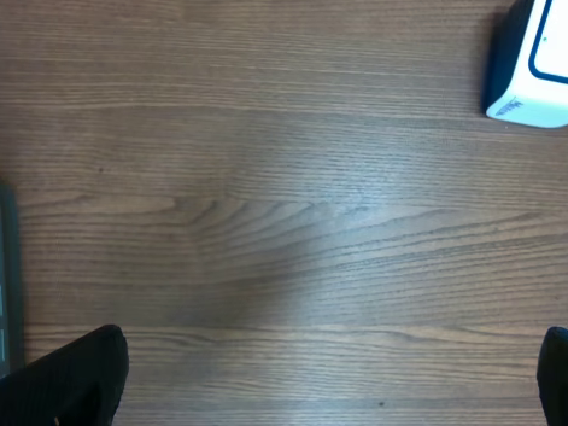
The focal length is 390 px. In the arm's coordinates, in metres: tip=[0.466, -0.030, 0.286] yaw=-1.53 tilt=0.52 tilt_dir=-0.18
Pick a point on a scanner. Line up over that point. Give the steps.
Scanner: pixel (555, 52)
Spot straight below the gripper: (288, 258)
Error right in the picture ≈ 0.229 m
Error up in the picture ≈ 0.188 m
Picture right, in the arm's axes = (cos(yaw), sin(yaw)) = (cos(-1.53), sin(-1.53)) = (0.041, -0.999)
Picture up, in the arm's axes = (-sin(yaw), cos(yaw)) = (0.999, 0.041)
Move = error right × picture right + error up × picture up = 0.229 × (0.041, -0.999) + 0.188 × (0.999, 0.041) = (0.197, -0.221) m
Target = tip + move = (0.466, -0.030) + (0.197, -0.221) = (0.663, -0.251) m
Length of the move = √(0.197² + (-0.221)²) = 0.296 m
Lined up before moving (within 0.02 m)? 0.296 ≥ 0.02, so no
